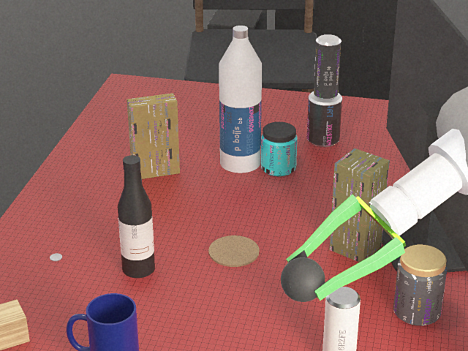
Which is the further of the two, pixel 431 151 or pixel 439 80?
pixel 439 80

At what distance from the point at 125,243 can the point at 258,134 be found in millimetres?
454

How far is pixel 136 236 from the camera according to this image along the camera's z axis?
5.615 ft

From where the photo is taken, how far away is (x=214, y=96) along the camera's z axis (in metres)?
2.38

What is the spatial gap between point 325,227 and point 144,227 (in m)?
0.52

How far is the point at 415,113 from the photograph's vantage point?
1849 millimetres

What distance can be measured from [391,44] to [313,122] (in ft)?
5.14

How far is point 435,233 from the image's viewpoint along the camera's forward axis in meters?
1.86

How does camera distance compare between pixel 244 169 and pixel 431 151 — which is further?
pixel 244 169

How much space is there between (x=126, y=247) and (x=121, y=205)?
8.4 cm

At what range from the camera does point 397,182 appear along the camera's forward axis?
1.26 metres

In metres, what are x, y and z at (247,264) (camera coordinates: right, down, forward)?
(0.025, 0.164, 1.793)

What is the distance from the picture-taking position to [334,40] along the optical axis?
81.15 inches

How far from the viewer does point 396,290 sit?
1641mm

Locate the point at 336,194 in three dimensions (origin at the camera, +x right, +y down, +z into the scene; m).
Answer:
(0.186, 0.035, 1.761)

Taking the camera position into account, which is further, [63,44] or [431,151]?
[63,44]

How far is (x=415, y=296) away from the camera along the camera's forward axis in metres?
1.61
